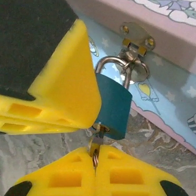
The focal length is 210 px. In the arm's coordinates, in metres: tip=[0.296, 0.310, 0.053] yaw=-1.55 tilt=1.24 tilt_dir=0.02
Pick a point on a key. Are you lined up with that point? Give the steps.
Key: at (96, 143)
Spot straight below the gripper: (95, 158)
Error right in the image ~ 0.000 m
Error up in the image ~ 0.003 m
Image right, in the arm's axes = (cos(yaw), sin(yaw)) = (cos(-1.55), sin(-1.55)) = (0.021, -1.000)
Image up, in the arm's axes = (-sin(yaw), cos(yaw)) = (1.000, 0.021)
Move = error right * image right + error up * image up = 0.000 * (0.021, -1.000) + 0.003 * (1.000, 0.021) = (0.003, 0.000) m
New position = tip + move = (0.296, 0.310) + (0.003, 0.000) = (0.299, 0.310) m
Distance to move = sqrt(0.003**2 + 0.000**2) = 0.003 m
Lined up (within 0.02 m)? 0.003 < 0.02, so yes
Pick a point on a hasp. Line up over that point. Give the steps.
Hasp: at (135, 37)
Spot straight below the gripper: (95, 158)
Error right in the image ~ 0.022 m
Error up in the image ~ 0.051 m
Image right, in the arm's axes = (cos(yaw), sin(yaw)) = (cos(-1.55), sin(-1.55)) = (0.021, -1.000)
Image up, in the arm's axes = (-sin(yaw), cos(yaw)) = (1.000, 0.021)
Move = error right * image right + error up * image up = 0.022 * (0.021, -1.000) + 0.051 * (1.000, 0.021) = (0.051, -0.021) m
New position = tip + move = (0.296, 0.310) + (0.051, -0.021) = (0.347, 0.289) m
Distance to move = sqrt(0.051**2 + (-0.021)**2) = 0.055 m
Lined up before the move (within 0.02 m)? 0.055 >= 0.02, so no
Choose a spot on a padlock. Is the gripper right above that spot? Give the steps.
Padlock: at (114, 106)
Spot straight below the gripper: (95, 158)
Error right in the image ~ 0.009 m
Error up in the image ~ 0.018 m
Image right, in the arm's axes = (cos(yaw), sin(yaw)) = (cos(-1.55), sin(-1.55)) = (0.021, -1.000)
Image up, in the arm's axes = (-sin(yaw), cos(yaw)) = (1.000, 0.021)
Move = error right * image right + error up * image up = 0.009 * (0.021, -1.000) + 0.018 * (1.000, 0.021) = (0.018, -0.009) m
New position = tip + move = (0.296, 0.310) + (0.018, -0.009) = (0.314, 0.301) m
Distance to move = sqrt(0.018**2 + (-0.009)**2) = 0.02012 m
Lined up (within 0.02 m)? 0.02012 >= 0.02, so no
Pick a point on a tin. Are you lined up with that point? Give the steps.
Tin: at (177, 11)
Spot straight below the gripper: (95, 158)
Error right in the image ~ 0.042 m
Error up in the image ~ 0.054 m
Image right, in the arm's axes = (cos(yaw), sin(yaw)) = (cos(-1.55), sin(-1.55)) = (0.021, -1.000)
Image up, in the arm's axes = (-sin(yaw), cos(yaw)) = (1.000, 0.021)
Move = error right * image right + error up * image up = 0.042 * (0.021, -1.000) + 0.054 * (1.000, 0.021) = (0.055, -0.041) m
New position = tip + move = (0.296, 0.310) + (0.055, -0.041) = (0.351, 0.269) m
Distance to move = sqrt(0.055**2 + (-0.041)**2) = 0.069 m
Lined up (within 0.02 m)? 0.069 >= 0.02, so no
